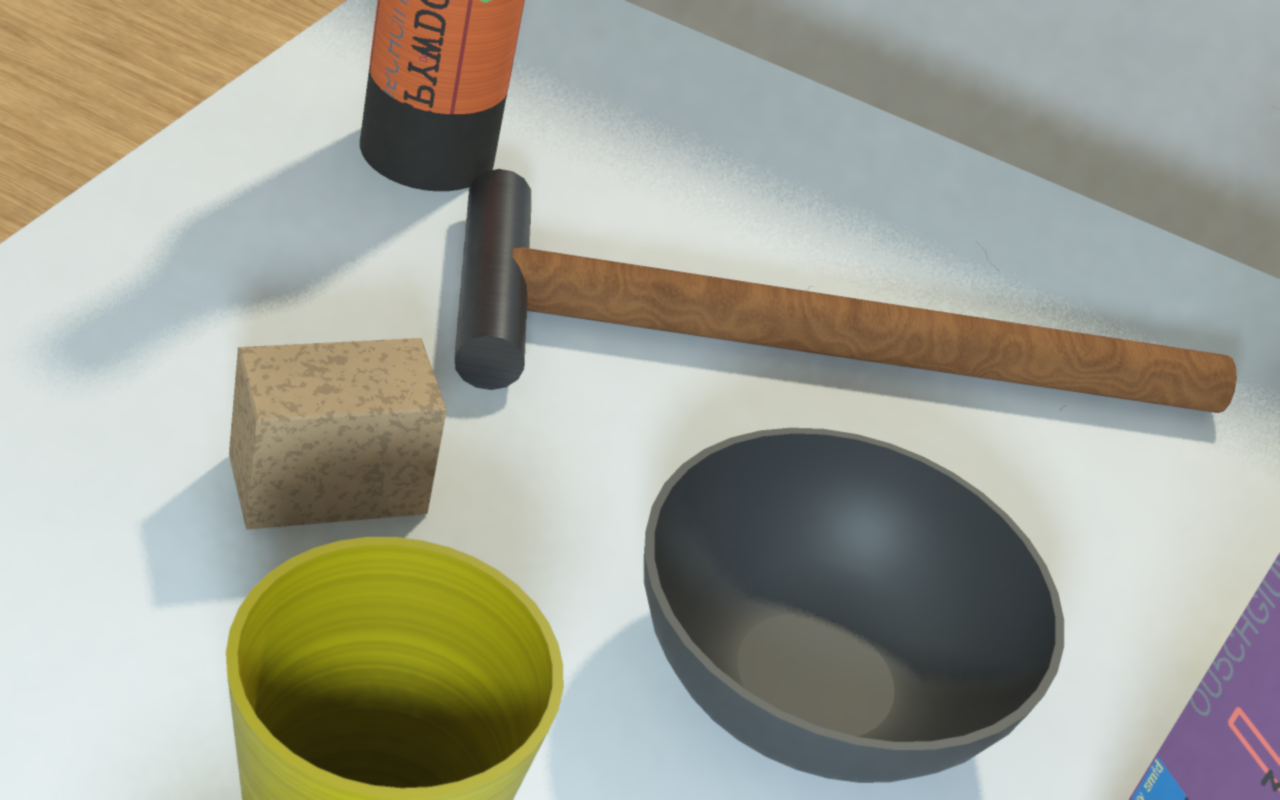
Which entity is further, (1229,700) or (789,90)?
(789,90)

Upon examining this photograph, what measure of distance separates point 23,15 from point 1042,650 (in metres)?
1.624

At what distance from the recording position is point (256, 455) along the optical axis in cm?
62.4

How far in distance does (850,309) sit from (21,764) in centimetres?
37.0

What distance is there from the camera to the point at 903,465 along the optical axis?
0.666m

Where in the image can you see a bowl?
(848,604)

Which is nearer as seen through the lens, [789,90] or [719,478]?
[719,478]

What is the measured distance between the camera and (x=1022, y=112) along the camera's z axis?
118.8 cm

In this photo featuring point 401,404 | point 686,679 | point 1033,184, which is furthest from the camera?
point 1033,184

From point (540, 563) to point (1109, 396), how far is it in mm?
274

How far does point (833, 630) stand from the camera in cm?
66.3

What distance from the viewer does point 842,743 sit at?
561 mm

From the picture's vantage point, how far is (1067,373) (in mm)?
784

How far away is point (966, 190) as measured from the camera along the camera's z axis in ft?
2.964

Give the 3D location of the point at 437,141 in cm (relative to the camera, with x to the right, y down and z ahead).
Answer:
(-8.5, -10.9, 79.8)

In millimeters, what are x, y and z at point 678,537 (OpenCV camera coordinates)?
(13, 47, 643)

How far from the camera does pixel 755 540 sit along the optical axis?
66.9 cm

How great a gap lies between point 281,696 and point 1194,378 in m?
0.431
